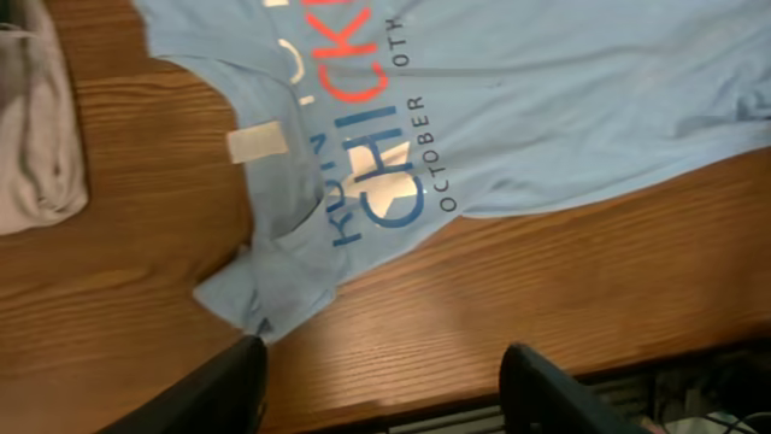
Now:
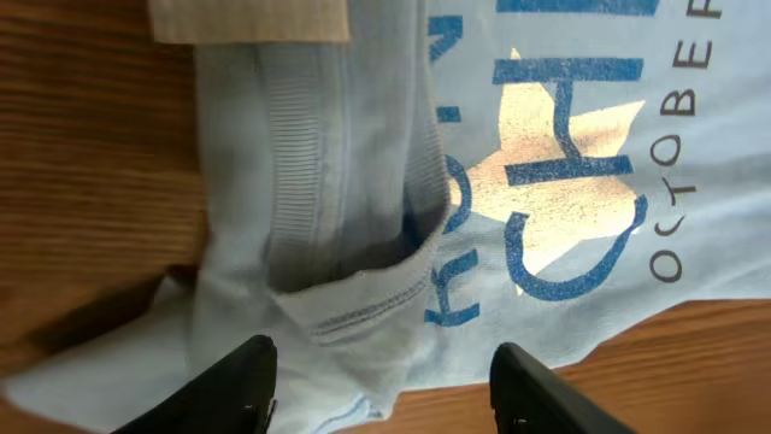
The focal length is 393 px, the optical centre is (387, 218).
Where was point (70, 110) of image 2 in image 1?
[209, 190]
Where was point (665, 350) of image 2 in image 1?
[493, 255]
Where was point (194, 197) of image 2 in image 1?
[249, 212]
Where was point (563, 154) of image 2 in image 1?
[381, 168]
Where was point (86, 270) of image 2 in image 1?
[216, 247]
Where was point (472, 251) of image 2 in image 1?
[349, 212]
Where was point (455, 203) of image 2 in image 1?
[338, 194]
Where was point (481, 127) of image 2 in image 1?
[344, 166]
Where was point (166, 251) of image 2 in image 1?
[242, 235]
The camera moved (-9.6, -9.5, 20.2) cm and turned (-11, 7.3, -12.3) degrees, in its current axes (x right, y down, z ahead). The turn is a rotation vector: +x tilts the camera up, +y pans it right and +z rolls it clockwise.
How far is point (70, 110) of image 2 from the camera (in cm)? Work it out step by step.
Match in image 1: (209, 190)
Lens distortion: small
Corrected for the turn = (209, 190) rotated by (11, -7.3, 12.3) degrees = (155, 60)
Shift in x = 155 - 70 = 85 px
Pixels from centre = 155 - 387 = -232 px
Depth = (focal length × move right - pixels from centre × move ahead) / shift = (393 × (-9.6) - (-232) × 20.2) / 85 = (-3772.8 - (-4686.4)) / 85 = 913.6 / 85 = 10.7 cm
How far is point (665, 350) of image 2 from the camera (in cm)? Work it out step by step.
Match in image 1: (493, 255)
Lens distortion: small
Corrected for the turn = (493, 255) rotated by (11, -7.3, 12.3) degrees = (439, 196)
Shift in x = 439 - 665 = -226 px
Pixels from centre = 439 - 387 = 52 px
Depth = (focal length × move right - pixels from centre × move ahead) / shift = (393 × (-9.6) - 52 × 20.2) / (-226) = (-3772.8 - 1050.4) / (-226) = -4823.2 / (-226) = 21.3 cm
